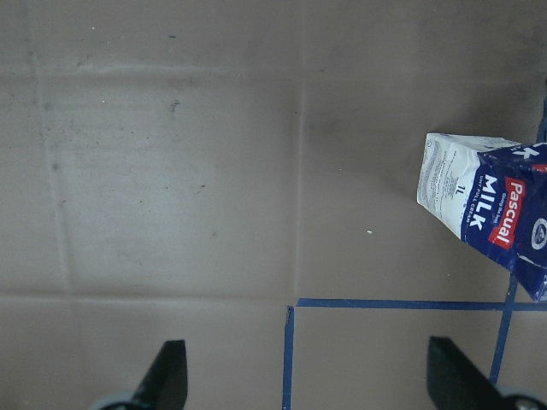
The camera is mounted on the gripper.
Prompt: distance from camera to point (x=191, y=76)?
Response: 37.5 cm

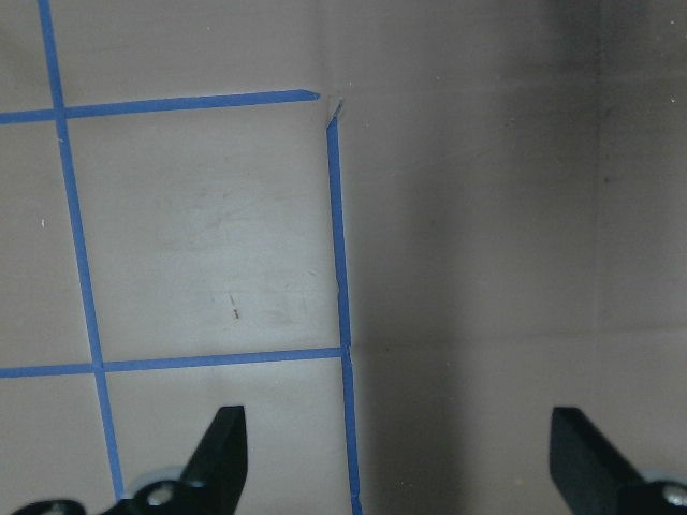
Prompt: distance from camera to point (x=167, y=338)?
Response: 47.7 cm

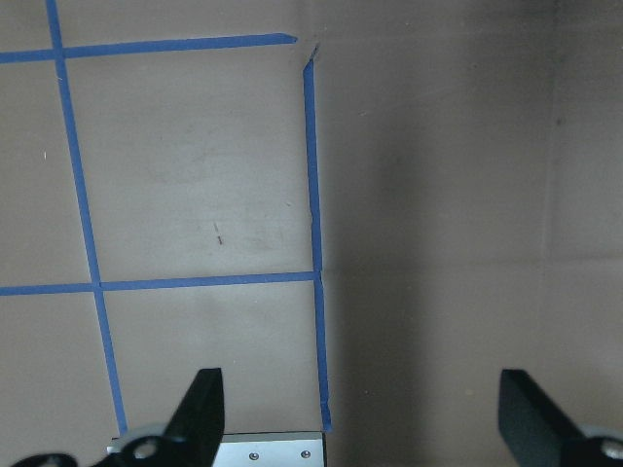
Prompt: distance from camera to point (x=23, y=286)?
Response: 49.0 cm

